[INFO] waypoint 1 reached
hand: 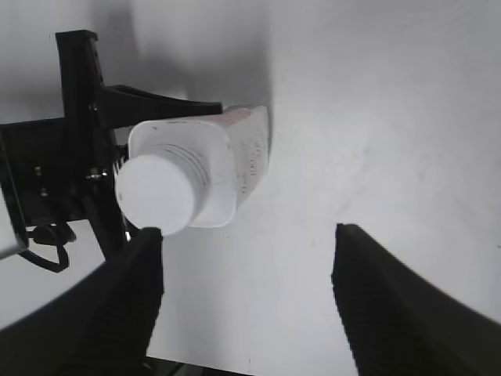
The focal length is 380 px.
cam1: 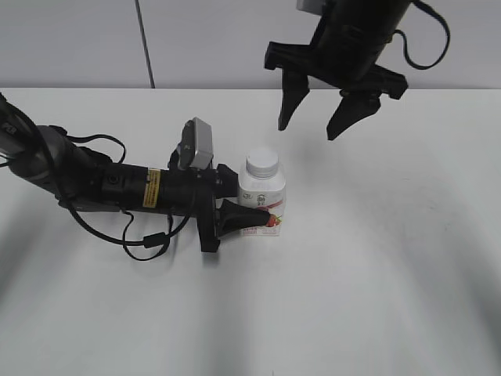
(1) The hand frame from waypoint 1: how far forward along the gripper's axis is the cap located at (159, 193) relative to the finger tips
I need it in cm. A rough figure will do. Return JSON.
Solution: {"value_cm": 5}
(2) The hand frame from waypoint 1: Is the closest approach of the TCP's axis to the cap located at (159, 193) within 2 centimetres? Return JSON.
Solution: {"value": false}
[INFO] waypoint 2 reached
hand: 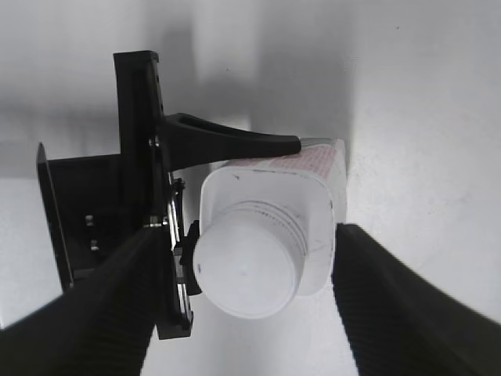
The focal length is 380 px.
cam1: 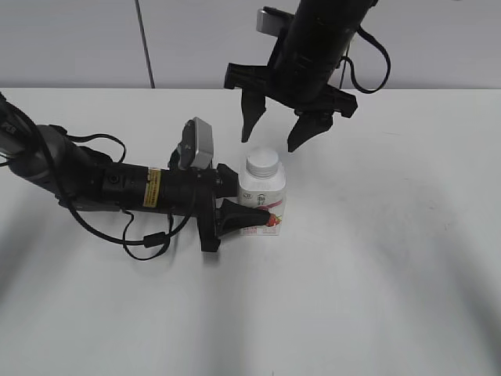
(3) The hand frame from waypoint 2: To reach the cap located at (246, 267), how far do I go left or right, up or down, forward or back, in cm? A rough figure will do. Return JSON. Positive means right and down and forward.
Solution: {"right_cm": 0, "down_cm": 1, "forward_cm": 1}
